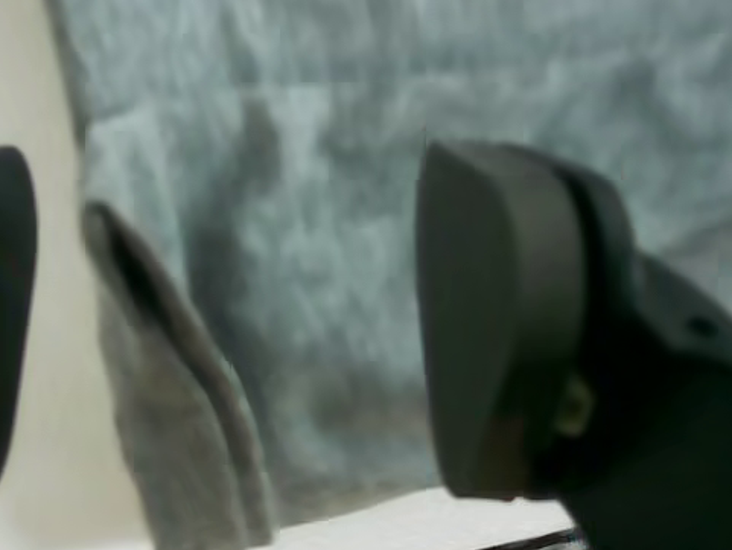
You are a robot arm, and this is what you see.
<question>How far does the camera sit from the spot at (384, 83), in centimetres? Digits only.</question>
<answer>19.7</answer>
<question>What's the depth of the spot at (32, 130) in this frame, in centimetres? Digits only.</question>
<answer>19.1</answer>
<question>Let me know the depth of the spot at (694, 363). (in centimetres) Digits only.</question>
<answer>7.7</answer>
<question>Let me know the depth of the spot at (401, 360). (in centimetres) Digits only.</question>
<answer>20.5</answer>
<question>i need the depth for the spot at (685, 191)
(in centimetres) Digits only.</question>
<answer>19.6</answer>
